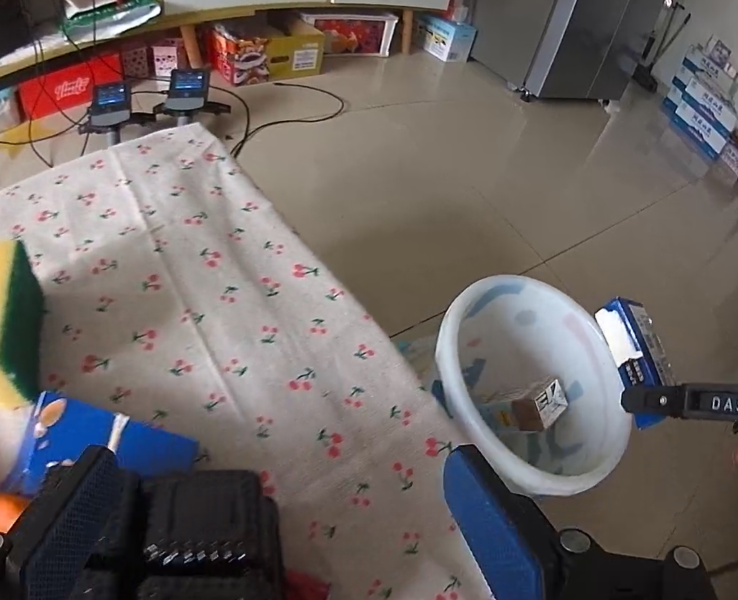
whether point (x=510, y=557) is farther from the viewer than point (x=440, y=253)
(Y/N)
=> N.
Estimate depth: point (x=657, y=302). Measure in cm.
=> About 96.8cm.
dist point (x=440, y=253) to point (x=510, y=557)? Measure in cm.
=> About 76.8cm.
